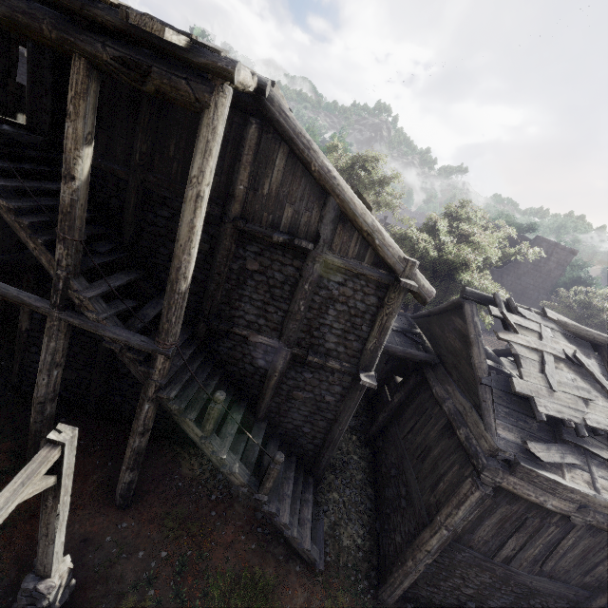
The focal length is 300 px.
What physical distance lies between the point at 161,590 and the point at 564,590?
414 inches

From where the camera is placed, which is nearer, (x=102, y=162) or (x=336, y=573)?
(x=102, y=162)

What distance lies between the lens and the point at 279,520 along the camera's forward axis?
8086 millimetres

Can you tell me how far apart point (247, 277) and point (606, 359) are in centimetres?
1201

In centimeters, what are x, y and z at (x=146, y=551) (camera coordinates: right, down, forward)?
(-395, 622, 764)

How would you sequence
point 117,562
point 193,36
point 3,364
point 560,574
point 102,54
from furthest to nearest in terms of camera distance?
point 3,364, point 560,574, point 117,562, point 193,36, point 102,54

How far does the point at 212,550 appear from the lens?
8.15 metres

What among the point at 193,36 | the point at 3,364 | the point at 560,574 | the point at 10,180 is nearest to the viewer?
the point at 193,36

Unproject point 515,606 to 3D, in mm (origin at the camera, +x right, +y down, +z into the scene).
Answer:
(5943, 8507, 8547)

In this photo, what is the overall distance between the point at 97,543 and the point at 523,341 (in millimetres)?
12558

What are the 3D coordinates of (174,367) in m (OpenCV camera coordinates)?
(-3.19, 1.55, 7.48)

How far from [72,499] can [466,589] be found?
11003 mm

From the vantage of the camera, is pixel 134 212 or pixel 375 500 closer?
pixel 134 212

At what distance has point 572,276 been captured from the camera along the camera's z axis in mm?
37938

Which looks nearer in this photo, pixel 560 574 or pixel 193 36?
pixel 193 36

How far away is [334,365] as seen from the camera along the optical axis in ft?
29.2

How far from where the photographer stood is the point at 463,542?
804 cm

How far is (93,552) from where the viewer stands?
7.24 meters

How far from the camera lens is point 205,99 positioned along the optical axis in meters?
5.07

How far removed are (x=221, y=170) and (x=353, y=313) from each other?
505 cm

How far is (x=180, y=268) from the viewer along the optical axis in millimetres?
6031

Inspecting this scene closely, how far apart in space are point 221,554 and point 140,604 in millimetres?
2029

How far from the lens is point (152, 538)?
7914mm
